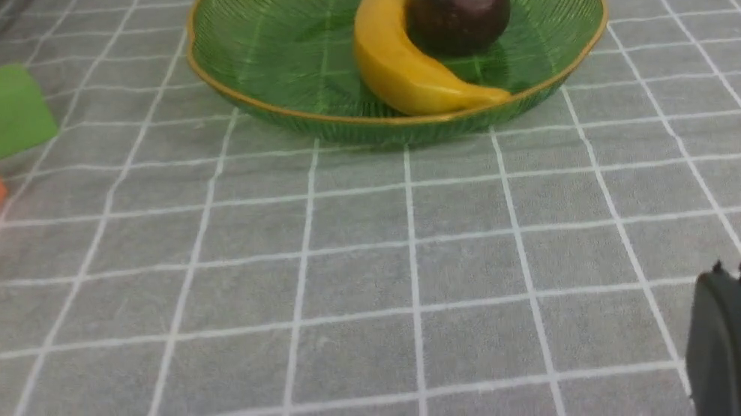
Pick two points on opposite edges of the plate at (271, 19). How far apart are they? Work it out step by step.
True size ≈ 23.6 cm
Edges: (188, 50), (605, 22)
Size in pixels = √((605 - 188)² + (50 - 22)²) = 418 px
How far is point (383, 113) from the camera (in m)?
0.40
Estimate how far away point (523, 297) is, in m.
0.29
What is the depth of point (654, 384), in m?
0.25
